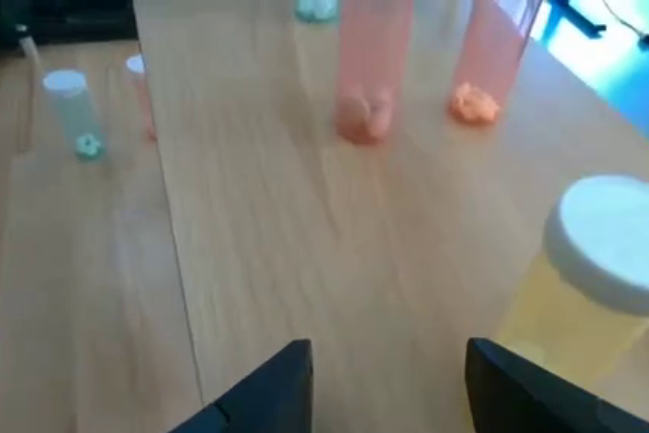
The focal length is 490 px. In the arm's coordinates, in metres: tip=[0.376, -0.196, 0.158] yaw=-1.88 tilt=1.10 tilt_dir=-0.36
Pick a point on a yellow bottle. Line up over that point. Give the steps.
Yellow bottle: at (622, 289)
Spot straight below the gripper: (385, 399)
Gap right in the picture ≈ 0.027 m
Gap up in the picture ≈ -0.011 m (as if seen from straight overhead; perspective puts the point's pixel above the landing spot)
Picture right, in the arm's axes = (cos(yaw), sin(yaw)) = (cos(-1.88), sin(-1.88)) = (-0.304, -0.953)
Picture up, in the arm's axes = (-sin(yaw), cos(yaw)) = (0.953, -0.304)
Move = gap right × picture right + gap up × picture up = 0.027 × (-0.304, -0.953) + (-0.011) × (0.953, -0.304) = (-0.019, -0.022) m
Target = tip + move = (0.376, -0.196) + (-0.019, -0.022) = (0.357, -0.218) m
Length of the move = √((-0.019)² + (-0.022)²) = 0.029 m
Lined up to begin with (within 0.02 m)? 0.029 ≥ 0.02, so no
